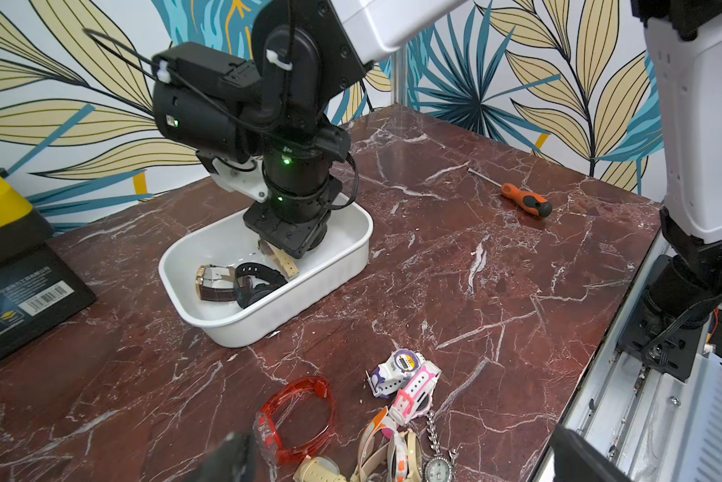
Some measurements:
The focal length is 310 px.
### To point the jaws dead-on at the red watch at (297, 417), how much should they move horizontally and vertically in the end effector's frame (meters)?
Left 0.108 m / down 0.181 m.

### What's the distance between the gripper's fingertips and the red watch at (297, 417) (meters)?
0.260 m.

